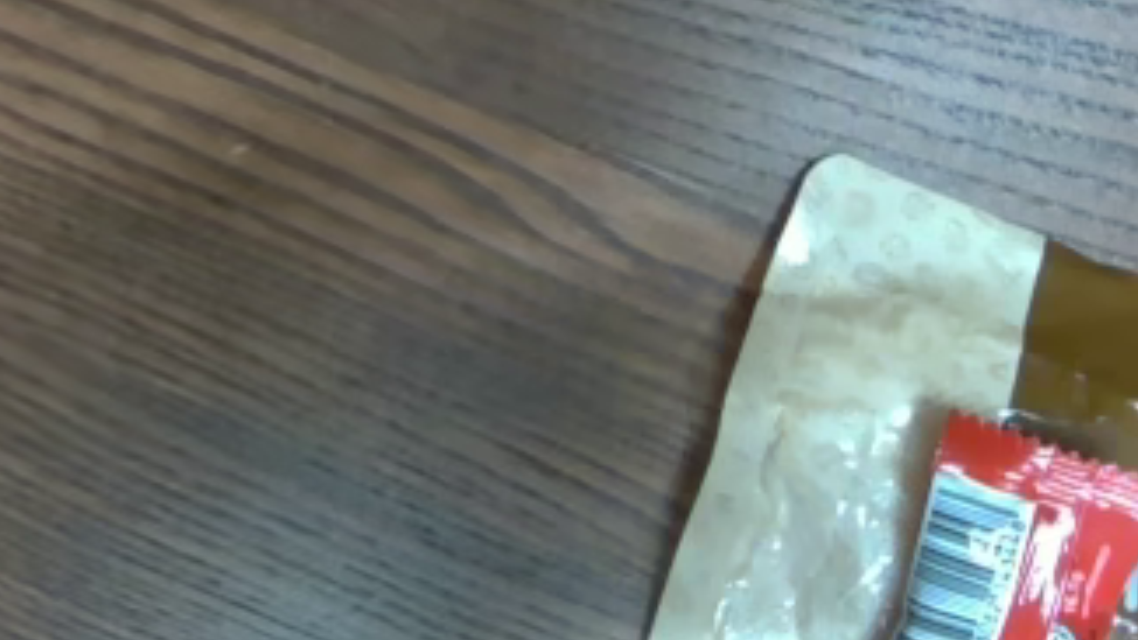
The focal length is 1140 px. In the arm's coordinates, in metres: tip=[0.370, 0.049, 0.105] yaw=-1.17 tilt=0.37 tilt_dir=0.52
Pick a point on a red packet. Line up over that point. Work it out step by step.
Red packet: pixel (1041, 515)
Where the gripper would land: (585, 332)
Offset right in the picture: about 0.071 m
Offset up in the picture: about -0.020 m
Picture right, in the arm's axes = (cos(yaw), sin(yaw)) = (cos(-1.17), sin(-1.17)) = (0.390, -0.921)
Picture up, in the arm's axes = (-sin(yaw), cos(yaw)) = (0.921, 0.390)
Move = offset right * picture right + offset up * picture up = 0.071 * (0.390, -0.921) + (-0.020) * (0.921, 0.390) = (0.009, -0.073) m
Goal = tip + move = (0.370, 0.049) + (0.009, -0.073) = (0.379, -0.024) m
Distance to move = sqrt(0.009^2 + (-0.073)^2) = 0.074 m
Already lined up (within 0.02 m)? 0.074 >= 0.02, so no
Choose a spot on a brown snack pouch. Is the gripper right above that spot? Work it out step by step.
Brown snack pouch: pixel (933, 316)
Where the gripper would land: (585, 332)
Offset right in the picture: about 0.059 m
Offset up in the picture: about 0.005 m
Picture right, in the arm's axes = (cos(yaw), sin(yaw)) = (cos(-1.17), sin(-1.17)) = (0.390, -0.921)
Picture up, in the arm's axes = (-sin(yaw), cos(yaw)) = (0.921, 0.390)
Move = offset right * picture right + offset up * picture up = 0.059 * (0.390, -0.921) + 0.005 * (0.921, 0.390) = (0.028, -0.052) m
Goal = tip + move = (0.370, 0.049) + (0.028, -0.052) = (0.398, -0.003) m
Distance to move = sqrt(0.028^2 + (-0.052)^2) = 0.059 m
Lined up (within 0.02 m)? 0.059 >= 0.02, so no
